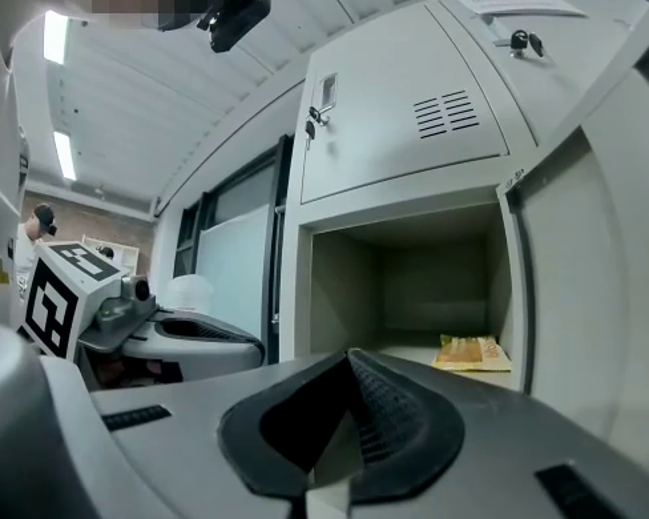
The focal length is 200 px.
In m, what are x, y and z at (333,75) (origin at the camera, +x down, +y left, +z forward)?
(-0.347, -0.007, 0.296)

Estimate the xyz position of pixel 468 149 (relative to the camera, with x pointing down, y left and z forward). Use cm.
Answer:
(-10.9, -14.1, 15.2)

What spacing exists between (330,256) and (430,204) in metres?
0.202

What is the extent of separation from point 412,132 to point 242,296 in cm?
176.0

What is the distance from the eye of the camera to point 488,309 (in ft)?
1.221

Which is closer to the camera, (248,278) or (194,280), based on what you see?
(194,280)

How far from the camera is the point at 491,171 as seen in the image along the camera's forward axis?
0.139 m

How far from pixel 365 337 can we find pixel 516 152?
451 mm

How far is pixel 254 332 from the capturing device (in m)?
1.518

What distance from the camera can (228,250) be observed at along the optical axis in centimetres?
198.8

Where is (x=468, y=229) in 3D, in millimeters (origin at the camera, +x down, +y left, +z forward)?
(-60, -296, 348)

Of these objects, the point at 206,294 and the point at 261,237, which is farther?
the point at 261,237

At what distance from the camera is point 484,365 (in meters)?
0.197

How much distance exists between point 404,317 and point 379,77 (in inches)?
22.51

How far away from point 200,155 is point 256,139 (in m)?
0.914

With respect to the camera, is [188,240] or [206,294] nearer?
[206,294]

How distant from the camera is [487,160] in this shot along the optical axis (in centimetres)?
14.1

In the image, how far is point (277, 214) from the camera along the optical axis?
144.7 cm

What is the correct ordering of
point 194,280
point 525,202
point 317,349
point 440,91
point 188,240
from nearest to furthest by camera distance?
point 525,202 → point 440,91 → point 317,349 → point 194,280 → point 188,240

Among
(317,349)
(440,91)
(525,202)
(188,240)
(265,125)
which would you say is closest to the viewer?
(525,202)

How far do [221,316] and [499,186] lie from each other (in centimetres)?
220.0

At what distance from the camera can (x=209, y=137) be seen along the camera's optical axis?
1.894m

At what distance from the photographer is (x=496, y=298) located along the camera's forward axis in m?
0.283
